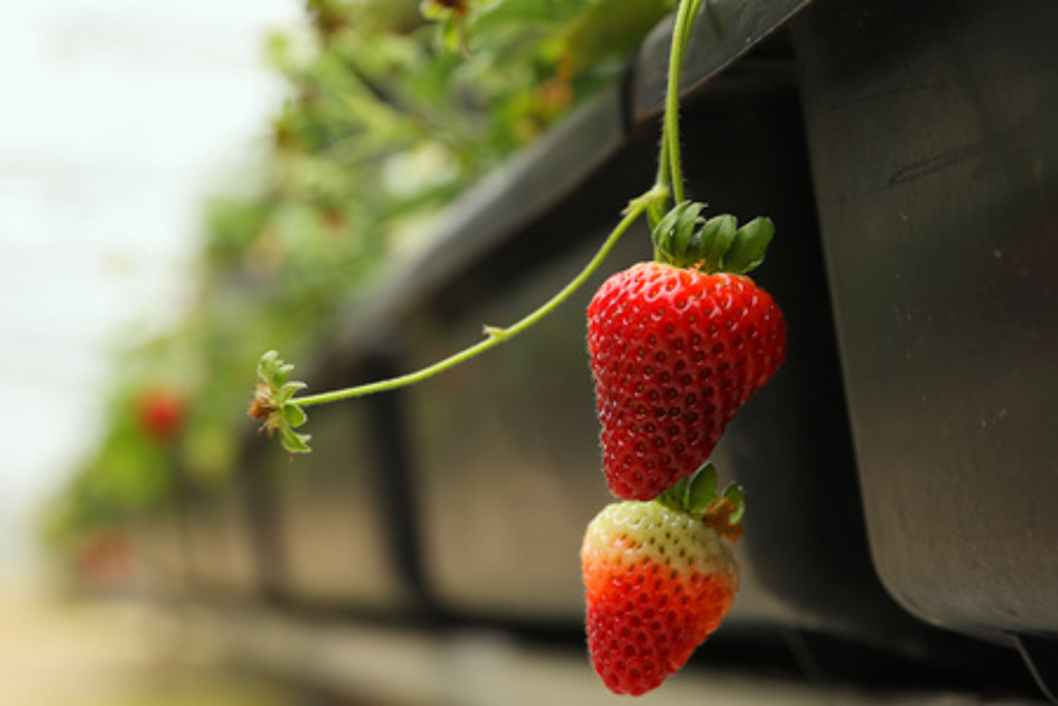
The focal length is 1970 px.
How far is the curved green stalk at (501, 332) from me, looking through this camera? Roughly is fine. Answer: About 0.34 m.
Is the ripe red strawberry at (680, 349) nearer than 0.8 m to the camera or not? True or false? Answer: True
